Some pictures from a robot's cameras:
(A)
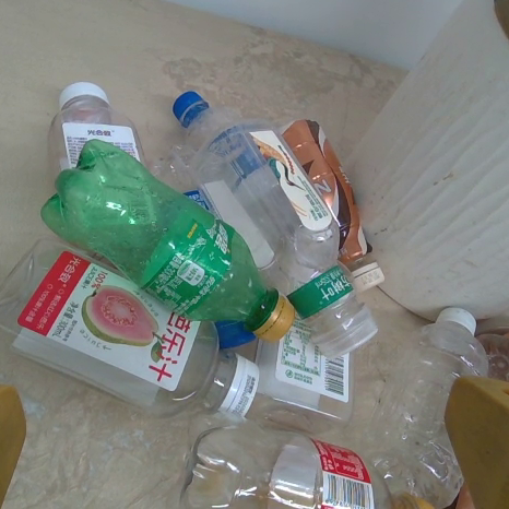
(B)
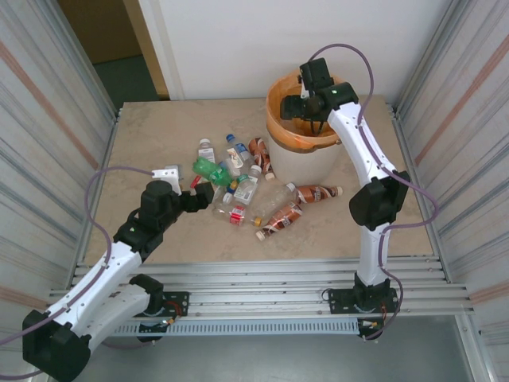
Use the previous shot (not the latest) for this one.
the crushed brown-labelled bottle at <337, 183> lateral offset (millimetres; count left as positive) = -93
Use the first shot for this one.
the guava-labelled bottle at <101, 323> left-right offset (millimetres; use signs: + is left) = 72
